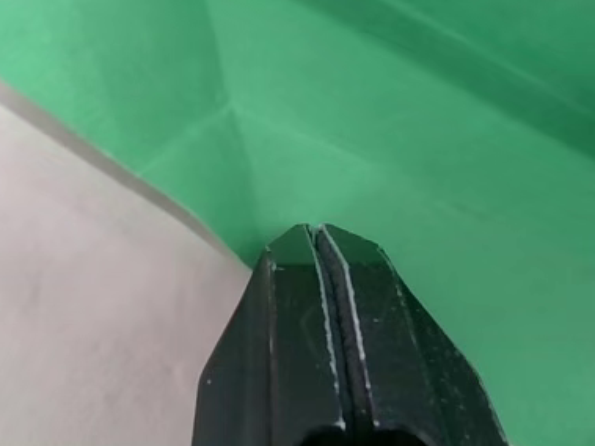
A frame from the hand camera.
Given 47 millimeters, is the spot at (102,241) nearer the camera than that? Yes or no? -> No.
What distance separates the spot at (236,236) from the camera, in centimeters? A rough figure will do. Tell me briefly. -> Measured from the camera, the spot at (236,236) is 10 centimeters away.
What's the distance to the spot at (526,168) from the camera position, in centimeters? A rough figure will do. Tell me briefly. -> From where the picture was taken, the spot at (526,168) is about 12 centimeters away.
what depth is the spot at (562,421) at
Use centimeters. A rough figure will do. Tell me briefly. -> Looking through the camera, the spot at (562,421) is about 10 centimeters away.
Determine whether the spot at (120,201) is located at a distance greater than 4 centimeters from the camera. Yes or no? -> Yes.
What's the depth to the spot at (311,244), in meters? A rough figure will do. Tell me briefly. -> The spot at (311,244) sits 0.08 meters from the camera.
